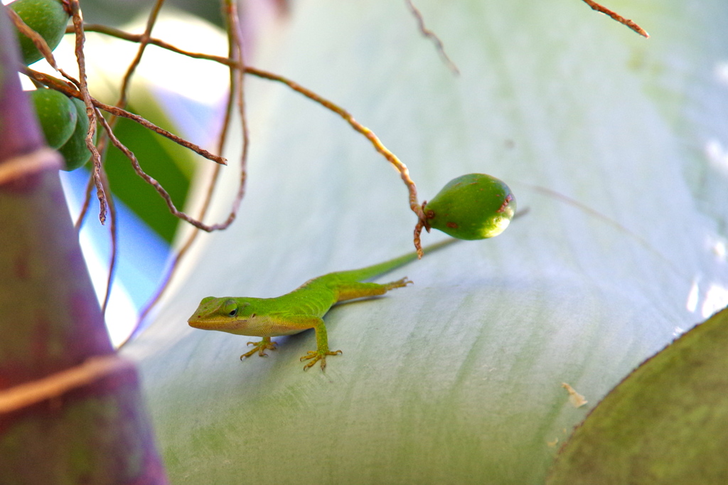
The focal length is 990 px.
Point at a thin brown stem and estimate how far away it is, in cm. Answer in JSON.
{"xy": [308, 95], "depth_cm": 22.9}
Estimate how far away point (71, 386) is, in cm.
15.0
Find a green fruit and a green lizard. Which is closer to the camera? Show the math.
Green fruit: at (472, 208), depth ~ 23.3 cm
Green lizard: at (298, 306), depth ~ 32.6 cm
Comparison: 23.3 < 32.6
Closer to the camera: green fruit
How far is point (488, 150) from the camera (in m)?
0.32
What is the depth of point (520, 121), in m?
0.33
